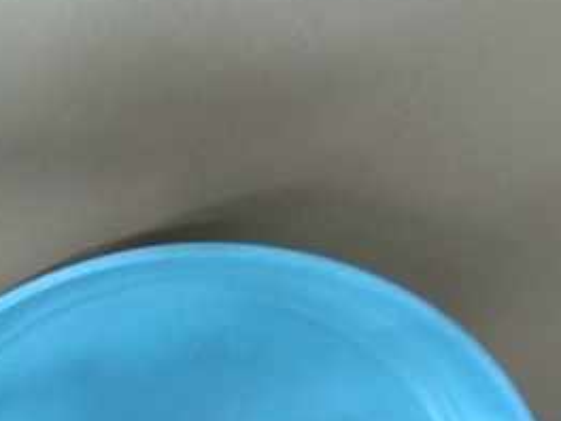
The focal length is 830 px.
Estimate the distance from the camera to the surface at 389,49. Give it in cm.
around 21.7 centimetres
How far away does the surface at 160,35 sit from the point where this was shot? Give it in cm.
around 20.7 centimetres
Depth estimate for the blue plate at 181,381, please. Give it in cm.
around 22.2 centimetres
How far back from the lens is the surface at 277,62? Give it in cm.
around 21.3 centimetres
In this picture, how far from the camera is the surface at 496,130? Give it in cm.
around 22.6 centimetres
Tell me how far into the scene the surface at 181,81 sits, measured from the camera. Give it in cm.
around 21.1 centimetres
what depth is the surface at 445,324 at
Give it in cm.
around 20.8 centimetres
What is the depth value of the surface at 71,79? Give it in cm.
around 20.6 centimetres
